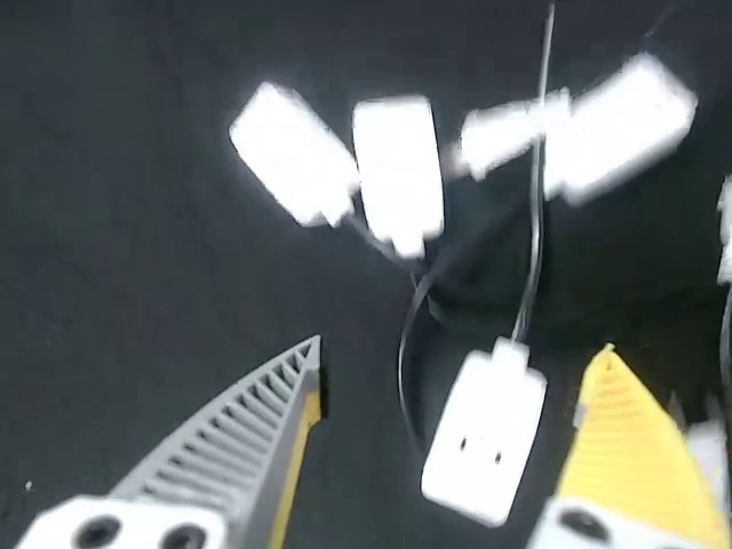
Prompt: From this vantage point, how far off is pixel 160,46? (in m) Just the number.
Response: 0.241

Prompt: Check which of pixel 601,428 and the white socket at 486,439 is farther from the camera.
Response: white socket at 486,439

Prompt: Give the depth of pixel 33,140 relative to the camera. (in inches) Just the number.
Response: 9.4

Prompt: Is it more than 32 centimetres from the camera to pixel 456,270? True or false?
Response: False.

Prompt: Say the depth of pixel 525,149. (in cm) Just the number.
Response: 21.0

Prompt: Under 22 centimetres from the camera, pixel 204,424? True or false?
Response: True.

